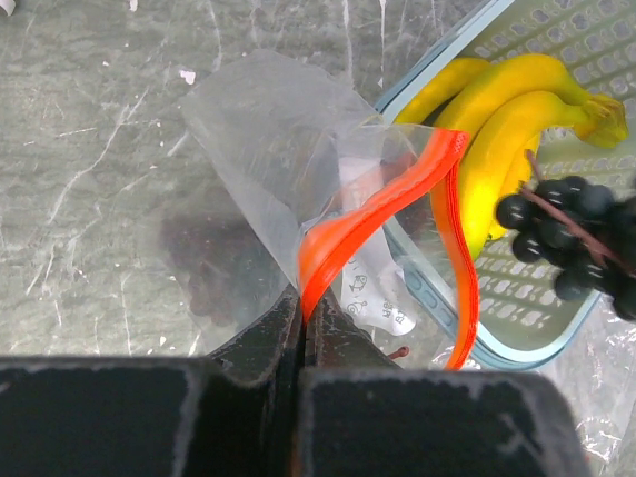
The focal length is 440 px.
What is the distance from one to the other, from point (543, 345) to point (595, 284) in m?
0.084

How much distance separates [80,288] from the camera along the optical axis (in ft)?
1.132

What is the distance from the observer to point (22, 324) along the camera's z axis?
333 millimetres

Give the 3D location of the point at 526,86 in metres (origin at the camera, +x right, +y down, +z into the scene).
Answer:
(0.174, -0.127, 0.353)

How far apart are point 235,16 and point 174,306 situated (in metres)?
0.256

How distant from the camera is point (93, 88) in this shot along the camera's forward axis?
345 mm

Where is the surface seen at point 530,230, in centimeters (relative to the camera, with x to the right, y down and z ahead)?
(11.2, -0.4, 22.4)

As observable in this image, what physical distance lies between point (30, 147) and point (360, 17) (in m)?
0.309

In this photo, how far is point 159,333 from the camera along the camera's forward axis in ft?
1.192

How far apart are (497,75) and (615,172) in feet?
0.427

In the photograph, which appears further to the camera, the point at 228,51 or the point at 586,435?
the point at 586,435

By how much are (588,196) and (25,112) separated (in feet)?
1.253

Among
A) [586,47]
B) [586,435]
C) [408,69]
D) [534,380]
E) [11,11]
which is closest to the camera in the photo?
[534,380]

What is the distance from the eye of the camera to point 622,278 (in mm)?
187

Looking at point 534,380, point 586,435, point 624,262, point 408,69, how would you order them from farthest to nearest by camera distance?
point 586,435 → point 408,69 → point 624,262 → point 534,380

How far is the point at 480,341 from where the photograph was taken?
254 mm

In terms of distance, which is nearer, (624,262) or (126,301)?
(624,262)

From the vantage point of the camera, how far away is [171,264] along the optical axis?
366mm

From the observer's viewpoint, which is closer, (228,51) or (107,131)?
(107,131)

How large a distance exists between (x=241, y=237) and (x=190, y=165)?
0.075 metres

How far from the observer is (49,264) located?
0.338m

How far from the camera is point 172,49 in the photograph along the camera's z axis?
1.192ft

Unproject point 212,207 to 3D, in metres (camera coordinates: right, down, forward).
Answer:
(-0.090, -0.027, 0.375)
